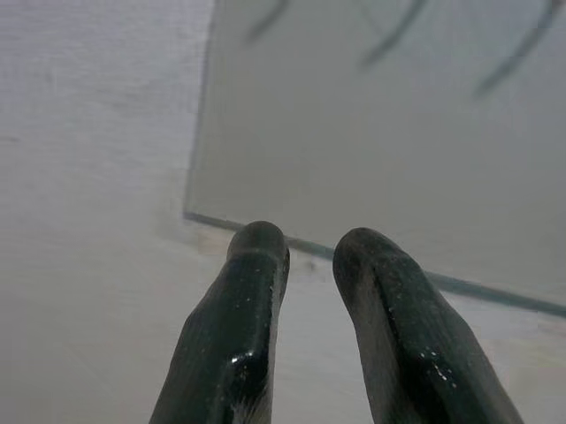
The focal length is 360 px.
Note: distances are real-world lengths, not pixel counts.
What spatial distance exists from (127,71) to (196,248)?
0.115 metres

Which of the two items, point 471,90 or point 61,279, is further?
point 61,279

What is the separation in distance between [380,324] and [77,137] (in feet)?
0.727

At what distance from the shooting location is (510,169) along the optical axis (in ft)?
0.655

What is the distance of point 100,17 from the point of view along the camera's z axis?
0.192 m

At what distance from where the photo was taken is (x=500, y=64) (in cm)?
18.0

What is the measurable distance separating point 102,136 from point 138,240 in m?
0.071

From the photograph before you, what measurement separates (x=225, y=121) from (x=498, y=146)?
0.496 feet

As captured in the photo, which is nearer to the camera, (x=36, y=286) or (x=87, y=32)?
(x=87, y=32)

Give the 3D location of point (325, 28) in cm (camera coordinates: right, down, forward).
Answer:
(1.9, -9.3, 18.3)

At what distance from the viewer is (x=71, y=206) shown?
23.8 cm

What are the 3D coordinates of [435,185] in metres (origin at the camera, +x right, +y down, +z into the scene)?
(0.084, -0.014, 0.207)

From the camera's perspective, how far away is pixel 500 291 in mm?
231

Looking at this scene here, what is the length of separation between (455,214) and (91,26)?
0.230m

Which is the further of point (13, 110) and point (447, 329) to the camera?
point (13, 110)

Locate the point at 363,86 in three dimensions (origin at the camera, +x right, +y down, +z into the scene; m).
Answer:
(0.040, -0.066, 0.191)

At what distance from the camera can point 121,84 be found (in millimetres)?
204

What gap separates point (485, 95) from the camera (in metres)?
0.186

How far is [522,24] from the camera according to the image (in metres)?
0.174

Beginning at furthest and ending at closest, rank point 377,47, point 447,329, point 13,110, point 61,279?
point 61,279
point 13,110
point 377,47
point 447,329

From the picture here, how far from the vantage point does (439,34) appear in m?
0.178

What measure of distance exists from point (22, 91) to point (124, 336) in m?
0.185

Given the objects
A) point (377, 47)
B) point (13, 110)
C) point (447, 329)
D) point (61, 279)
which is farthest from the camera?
point (61, 279)
